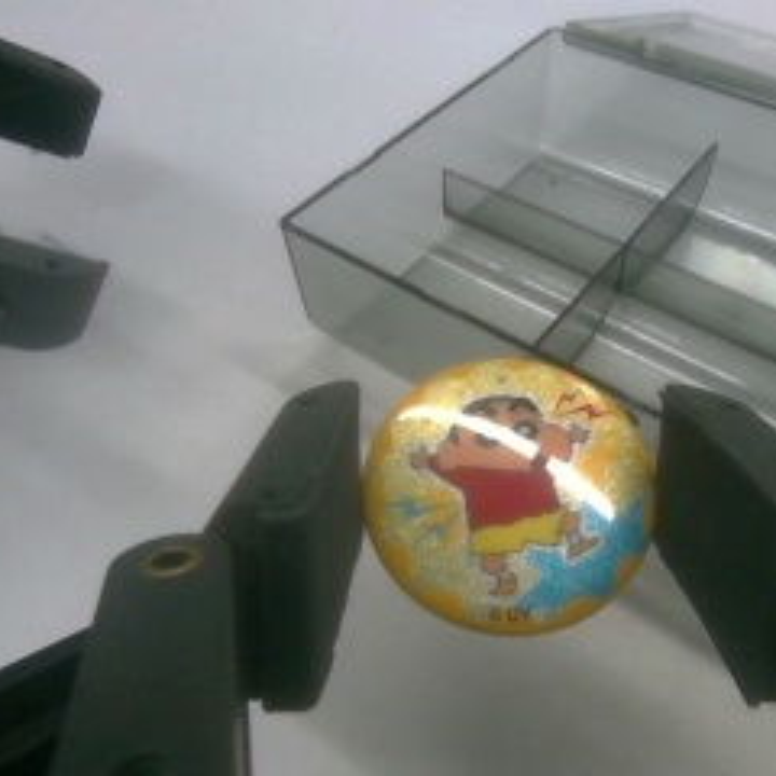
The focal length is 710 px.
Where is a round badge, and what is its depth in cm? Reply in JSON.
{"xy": [509, 476], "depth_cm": 8.7}
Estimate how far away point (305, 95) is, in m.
0.289
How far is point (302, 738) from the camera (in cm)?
13.7
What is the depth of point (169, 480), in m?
0.174
